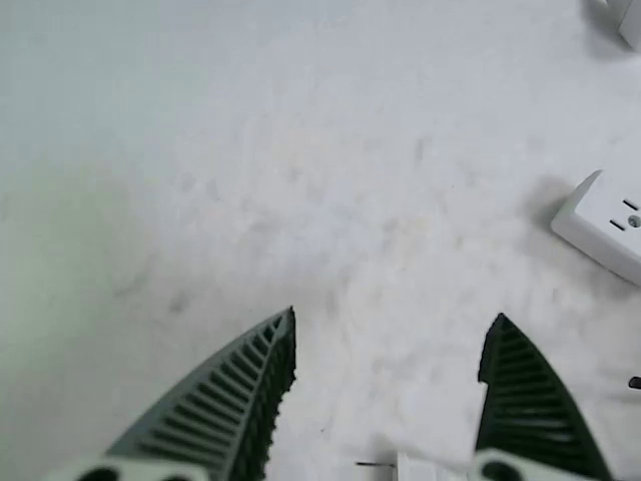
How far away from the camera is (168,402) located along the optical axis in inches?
3.47

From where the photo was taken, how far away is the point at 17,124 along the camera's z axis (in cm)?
22.1

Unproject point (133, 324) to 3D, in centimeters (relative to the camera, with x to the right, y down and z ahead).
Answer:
(-7.2, 3.6, 18.5)

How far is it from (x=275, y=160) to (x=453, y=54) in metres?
0.104

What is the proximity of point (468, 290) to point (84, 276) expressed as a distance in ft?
0.524

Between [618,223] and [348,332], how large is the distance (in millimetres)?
112

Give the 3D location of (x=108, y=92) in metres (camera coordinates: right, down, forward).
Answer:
(-0.099, -0.070, 0.225)

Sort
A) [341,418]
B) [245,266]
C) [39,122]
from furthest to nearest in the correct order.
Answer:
[39,122], [245,266], [341,418]

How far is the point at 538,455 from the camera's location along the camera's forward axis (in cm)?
7.6

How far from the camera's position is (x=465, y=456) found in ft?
0.540

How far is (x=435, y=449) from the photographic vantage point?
166 mm

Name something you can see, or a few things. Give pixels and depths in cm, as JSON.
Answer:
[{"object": "socket", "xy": [603, 214], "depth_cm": 17.8}]

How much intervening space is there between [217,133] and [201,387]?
0.480 feet

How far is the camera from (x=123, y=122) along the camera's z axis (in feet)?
0.717

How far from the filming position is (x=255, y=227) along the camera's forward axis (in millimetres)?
198

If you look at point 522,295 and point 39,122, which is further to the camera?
point 39,122

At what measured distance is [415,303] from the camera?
0.184 meters

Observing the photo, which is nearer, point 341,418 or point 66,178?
point 341,418
